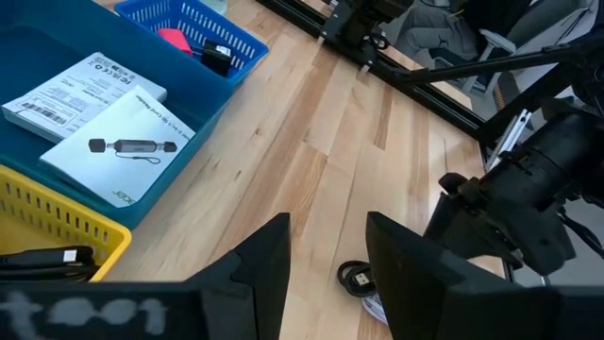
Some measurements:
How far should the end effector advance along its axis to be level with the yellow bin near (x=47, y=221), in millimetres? 99 mm
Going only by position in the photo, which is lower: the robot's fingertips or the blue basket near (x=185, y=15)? the robot's fingertips
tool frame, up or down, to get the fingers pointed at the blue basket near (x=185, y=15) up
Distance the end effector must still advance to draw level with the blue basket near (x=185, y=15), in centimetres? 37.9 cm
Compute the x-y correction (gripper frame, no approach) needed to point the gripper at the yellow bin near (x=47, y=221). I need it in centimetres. left by 19.9 cm, down by 5.4 cm
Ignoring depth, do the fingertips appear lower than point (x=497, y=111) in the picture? yes
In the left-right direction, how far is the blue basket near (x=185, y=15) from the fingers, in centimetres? left by 17.9 cm
